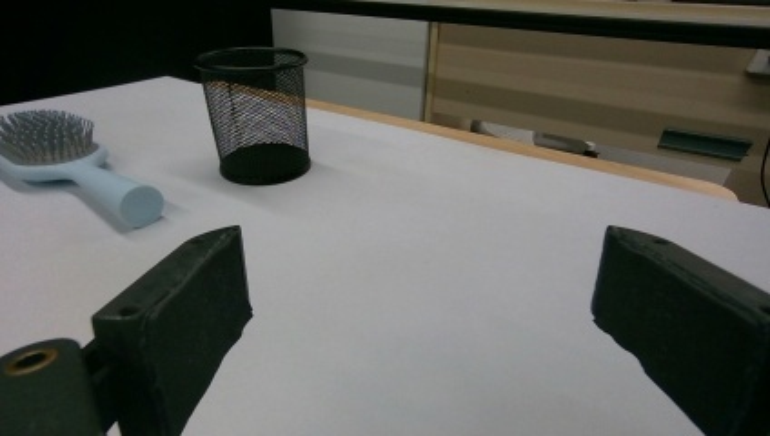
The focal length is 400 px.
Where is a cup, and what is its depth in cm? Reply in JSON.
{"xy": [253, 77], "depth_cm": 29.4}
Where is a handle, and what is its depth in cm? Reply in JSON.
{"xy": [131, 200], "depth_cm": 26.9}
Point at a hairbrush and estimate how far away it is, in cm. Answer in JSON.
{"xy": [49, 149], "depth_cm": 32.7}
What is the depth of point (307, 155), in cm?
36.4
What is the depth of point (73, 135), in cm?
34.3
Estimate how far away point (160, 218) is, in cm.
29.1
